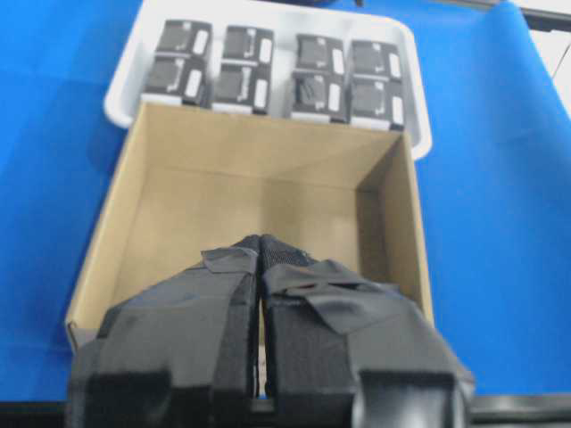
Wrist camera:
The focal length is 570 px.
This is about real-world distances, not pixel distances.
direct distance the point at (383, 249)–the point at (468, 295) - 0.076 metres
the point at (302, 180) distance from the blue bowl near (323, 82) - no blue bowl in view
